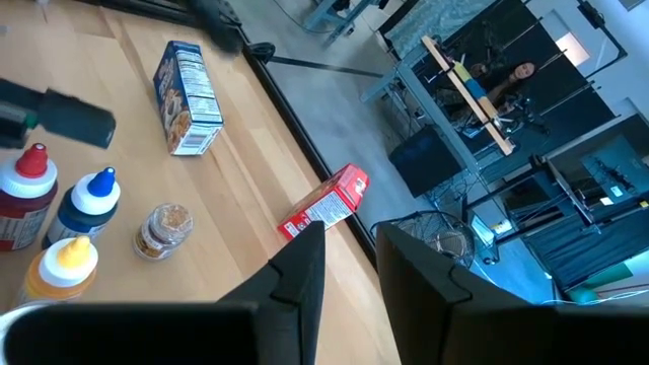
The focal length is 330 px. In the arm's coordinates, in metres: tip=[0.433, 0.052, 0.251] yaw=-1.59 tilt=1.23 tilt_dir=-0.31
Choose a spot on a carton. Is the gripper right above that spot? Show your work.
Carton: pixel (332, 202)
Spot straight below the gripper: below the picture
Offset right in the picture ≈ 0.138 m
Offset up in the picture ≈ 0.200 m
Picture right, in the arm's axes = (cos(yaw), sin(yaw)) = (cos(-1.59), sin(-1.59)) = (-0.019, -1.000)
Picture up, in the arm's axes = (-sin(yaw), cos(yaw)) = (1.000, -0.019)
Move = offset right * picture right + offset up * picture up = 0.138 * (-0.019, -1.000) + 0.200 * (1.000, -0.019) = (0.197, -0.142) m
Target = tip + move = (0.433, 0.052) + (0.197, -0.142) = (0.630, -0.090) m
Length of the move = sqrt(0.197^2 + (-0.142)^2) = 0.243 m
Lined up (within 0.02 m)? 0.243 >= 0.02, so no
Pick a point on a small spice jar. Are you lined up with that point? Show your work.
Small spice jar: pixel (165, 229)
Spot straight below the gripper: below the picture
Offset right in the picture ≈ -0.022 m
Offset up in the picture ≈ 0.111 m
Picture right, in the arm's axes = (cos(yaw), sin(yaw)) = (cos(-1.59), sin(-1.59)) = (-0.019, -1.000)
Picture up, in the arm's axes = (-sin(yaw), cos(yaw)) = (1.000, -0.019)
Move = offset right * picture right + offset up * picture up = -0.022 * (-0.019, -1.000) + 0.111 * (1.000, -0.019) = (0.111, 0.020) m
Target = tip + move = (0.433, 0.052) + (0.111, 0.020) = (0.544, 0.072) m
Length of the move = sqrt(0.111^2 + 0.020^2) = 0.113 m
Lined up (within 0.02 m)? 0.113 >= 0.02, so no
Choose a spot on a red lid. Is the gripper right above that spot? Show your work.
Red lid: pixel (32, 162)
Spot straight below the gripper: below the picture
Offset right in the picture ≈ -0.119 m
Offset up in the picture ≈ 0.085 m
Picture right, in the arm's axes = (cos(yaw), sin(yaw)) = (cos(-1.59), sin(-1.59)) = (-0.019, -1.000)
Picture up, in the arm's axes = (-sin(yaw), cos(yaw)) = (1.000, -0.019)
Move = offset right * picture right + offset up * picture up = -0.119 * (-0.019, -1.000) + 0.085 * (1.000, -0.019) = (0.087, 0.117) m
Target = tip + move = (0.433, 0.052) + (0.087, 0.117) = (0.520, 0.169) m
Length of the move = sqrt(0.087^2 + 0.117^2) = 0.146 m
Lined up (within 0.02 m)? 0.146 >= 0.02, so no
